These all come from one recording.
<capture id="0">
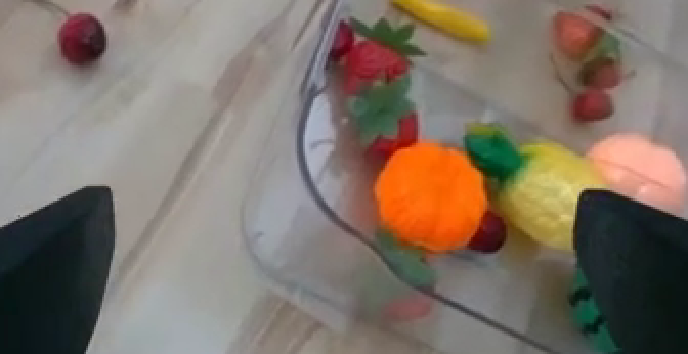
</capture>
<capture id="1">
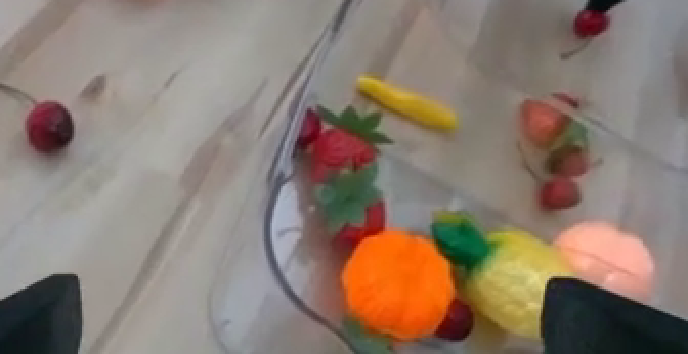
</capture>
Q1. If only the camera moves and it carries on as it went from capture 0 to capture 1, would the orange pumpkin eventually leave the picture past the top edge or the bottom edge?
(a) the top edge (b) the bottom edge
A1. (b)

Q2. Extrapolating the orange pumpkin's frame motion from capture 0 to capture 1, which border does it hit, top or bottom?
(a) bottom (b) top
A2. (a)

